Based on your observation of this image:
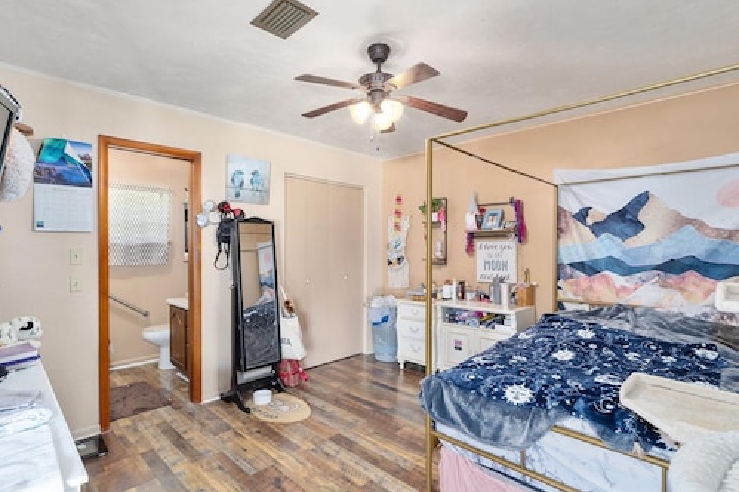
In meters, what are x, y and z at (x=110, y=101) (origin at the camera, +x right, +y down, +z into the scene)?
(-1.83, -1.01, 2.62)

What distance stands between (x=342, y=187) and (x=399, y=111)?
225cm

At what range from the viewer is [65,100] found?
7.98 ft

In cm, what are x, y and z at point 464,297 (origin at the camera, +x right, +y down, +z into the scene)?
(94, 51, 374)

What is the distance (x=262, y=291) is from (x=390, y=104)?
2025 millimetres

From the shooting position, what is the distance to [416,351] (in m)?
3.84

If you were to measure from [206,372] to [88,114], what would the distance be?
2093 mm

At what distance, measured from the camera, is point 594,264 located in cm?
306

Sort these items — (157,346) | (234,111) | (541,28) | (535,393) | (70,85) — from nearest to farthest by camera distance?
(535,393) → (541,28) → (70,85) → (234,111) → (157,346)

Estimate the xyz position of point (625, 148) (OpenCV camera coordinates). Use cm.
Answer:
(200, -76, 298)

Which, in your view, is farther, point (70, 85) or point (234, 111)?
point (234, 111)

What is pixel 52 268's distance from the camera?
240 cm

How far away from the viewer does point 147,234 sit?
162 inches

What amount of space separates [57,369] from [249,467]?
4.74ft

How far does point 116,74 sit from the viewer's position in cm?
236

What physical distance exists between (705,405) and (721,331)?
156cm

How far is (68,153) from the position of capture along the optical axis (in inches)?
95.5

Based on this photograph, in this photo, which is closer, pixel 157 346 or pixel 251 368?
pixel 251 368

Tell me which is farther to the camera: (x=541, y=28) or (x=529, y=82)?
(x=529, y=82)

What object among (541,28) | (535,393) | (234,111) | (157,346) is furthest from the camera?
(157,346)

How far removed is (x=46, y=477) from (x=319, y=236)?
131 inches

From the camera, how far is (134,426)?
2641 millimetres

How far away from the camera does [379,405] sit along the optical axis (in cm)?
301
